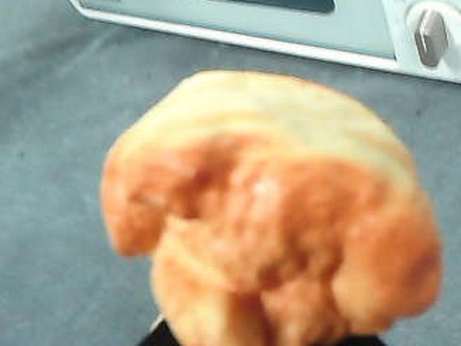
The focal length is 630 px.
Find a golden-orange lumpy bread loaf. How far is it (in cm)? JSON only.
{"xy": [274, 223], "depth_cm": 7.9}
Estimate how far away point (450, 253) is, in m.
0.36
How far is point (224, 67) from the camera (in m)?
0.51
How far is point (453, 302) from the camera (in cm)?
35.0
